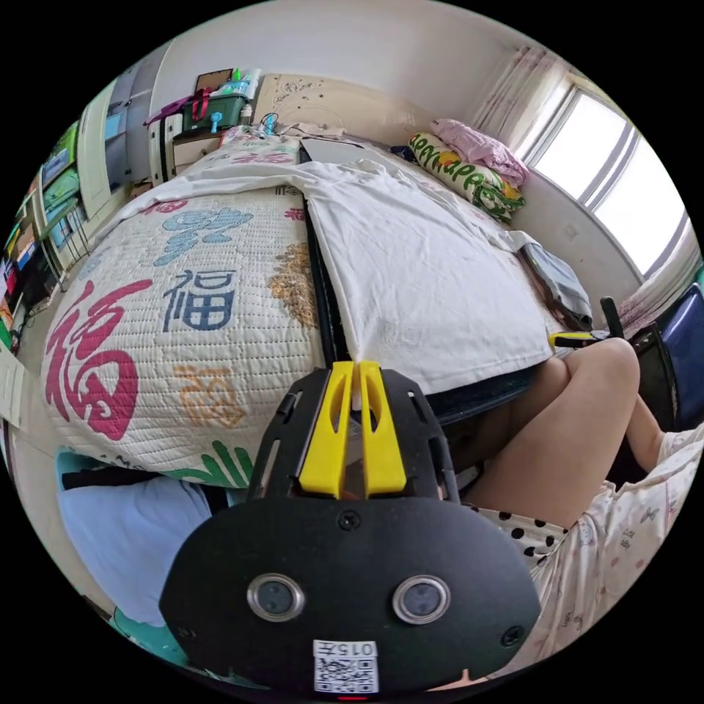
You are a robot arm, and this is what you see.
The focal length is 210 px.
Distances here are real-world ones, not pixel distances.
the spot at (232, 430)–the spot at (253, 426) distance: 2.8 cm.
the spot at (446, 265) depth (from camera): 37.2 cm.
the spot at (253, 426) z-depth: 22.1 cm.
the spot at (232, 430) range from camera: 21.5 cm.
